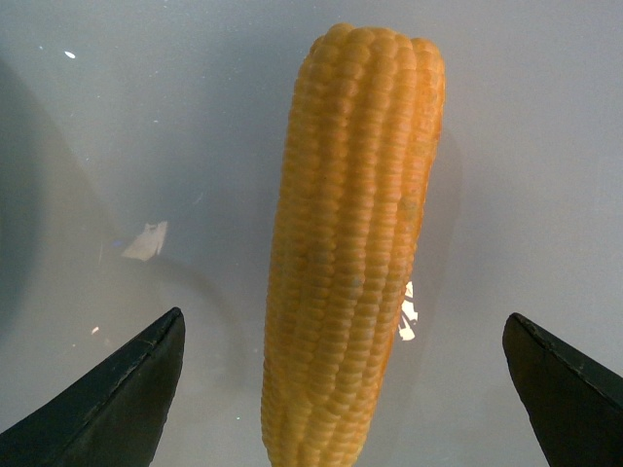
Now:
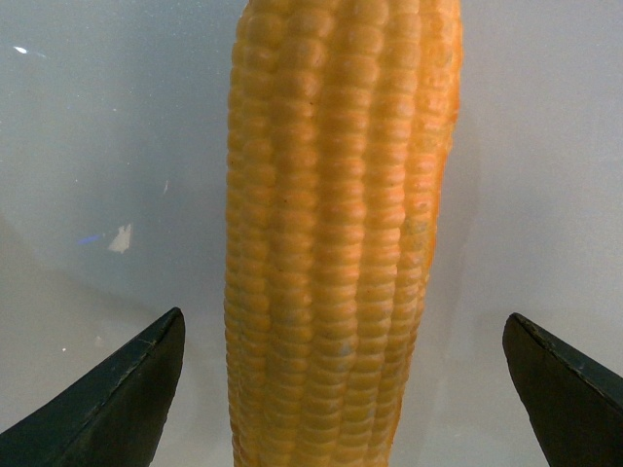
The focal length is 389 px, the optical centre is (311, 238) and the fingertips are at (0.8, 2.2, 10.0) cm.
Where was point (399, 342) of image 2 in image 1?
[393, 287]
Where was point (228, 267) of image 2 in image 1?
[277, 228]
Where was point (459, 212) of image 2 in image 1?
[447, 214]
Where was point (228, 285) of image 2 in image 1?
[277, 240]
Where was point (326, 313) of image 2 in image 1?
[345, 255]
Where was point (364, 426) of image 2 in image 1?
[365, 346]
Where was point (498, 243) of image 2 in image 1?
[475, 240]
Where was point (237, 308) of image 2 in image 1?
[281, 256]
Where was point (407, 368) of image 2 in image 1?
[397, 311]
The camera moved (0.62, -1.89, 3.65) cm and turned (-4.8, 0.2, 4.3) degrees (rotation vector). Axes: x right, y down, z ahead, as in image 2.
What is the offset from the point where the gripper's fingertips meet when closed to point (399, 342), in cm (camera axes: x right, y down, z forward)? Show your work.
Match in image 1: (393, 287)
Lens distortion: small
With the camera's turn undone = (393, 287) rotated by (4.8, -0.2, -4.3) degrees = (393, 248)
Shift in y = 248 - 342 = -94 px
Pixels from centre = 248 - 238 = 10 px
Depth = (focal length · move down - pixels from centre · move ahead) / shift = (389 · (-1.89) - 10 · 3.65) / (-94) = (-735.21 - 36.5) / (-94) = -771.71 / (-94) = 8.2 cm
Right of the camera = (x - centre x) · depth / focal length = (399 - 311) · 8.2 / 389 = 1.9 cm
Down from the camera = (y - centre y) · depth / focal length = (342 - 238) · 8.2 / 389 = 2.2 cm
Offset = (right, down, depth) - fingertips = (1.9, 2.2, 8.2) - (0.8, 2.2, 10.0) = (1.1, 0.0, -1.8) cm
Would the fingertips close on that exact spot? yes
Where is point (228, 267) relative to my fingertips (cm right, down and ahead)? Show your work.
Match in image 1: (277, 228)
Lens distortion: small
With the camera's turn undone = (277, 228) rotated by (4.8, -0.2, -4.3) degrees = (274, 198)
Shift in y = 198 - 267 = -69 px
Pixels from centre = 198 - 238 = -40 px
Depth = (focal length · move down - pixels from centre · move ahead) / shift = (389 · (-1.89) - (-40) · 3.65) / (-69) = (-735.21 - (-146)) / (-69) = -589.21 / (-69) = 8.5 cm
Right of the camera = (x - centre x) · depth / focal length = (228 - 311) · 8.5 / 389 = -1.8 cm
Down from the camera = (y - centre y) · depth / focal length = (267 - 238) · 8.5 / 389 = 0.6 cm
Offset = (right, down, depth) - fingertips = (-1.8, 0.6, 8.5) - (0.8, 2.2, 10.0) = (-2.6, -1.6, -1.5) cm
Would the fingertips close on that exact spot? no
